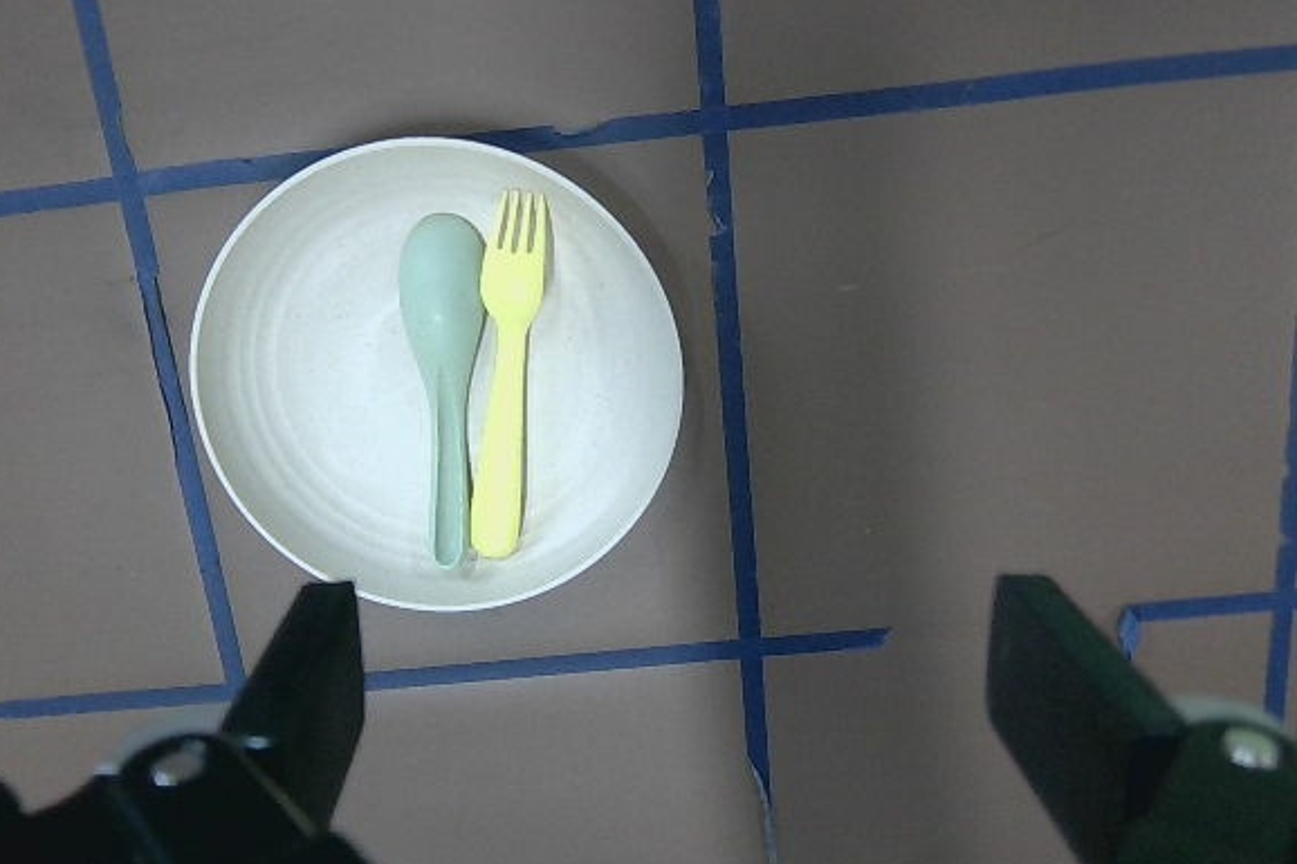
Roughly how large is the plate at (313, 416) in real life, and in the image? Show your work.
True size ≈ 19.8 cm
Edge pixels: (191, 373), (681, 373)
Apparent size = 681 − 191 = 490 px
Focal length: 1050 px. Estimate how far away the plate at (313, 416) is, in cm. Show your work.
Depth = focal length × true size / apparent size = 1050 × 19.8 / 490 = 42.4 cm
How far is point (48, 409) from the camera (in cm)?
45.6
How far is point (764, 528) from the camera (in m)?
0.465
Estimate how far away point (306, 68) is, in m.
0.417
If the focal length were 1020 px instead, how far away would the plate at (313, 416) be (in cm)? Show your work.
Depth = focal length × true size / apparent size = 1020 × 19.8 / 490 = 41.2 cm
